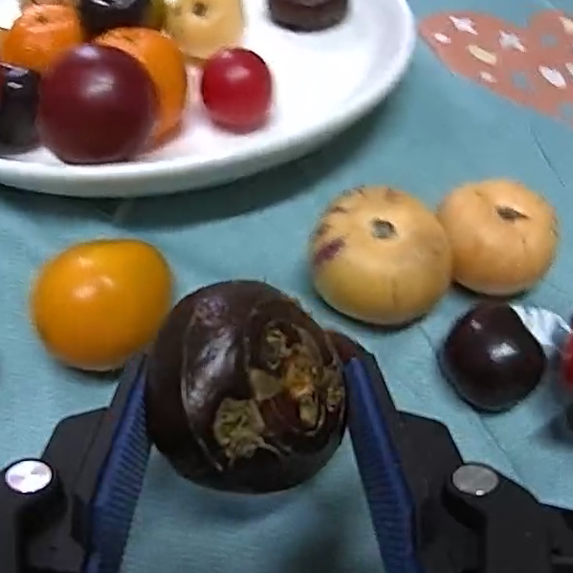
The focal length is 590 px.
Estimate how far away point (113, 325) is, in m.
0.147
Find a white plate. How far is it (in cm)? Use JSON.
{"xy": [337, 74], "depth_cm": 26.7}
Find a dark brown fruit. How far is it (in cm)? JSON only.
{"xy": [247, 385], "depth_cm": 10.1}
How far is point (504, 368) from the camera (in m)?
0.152
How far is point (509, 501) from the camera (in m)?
0.071
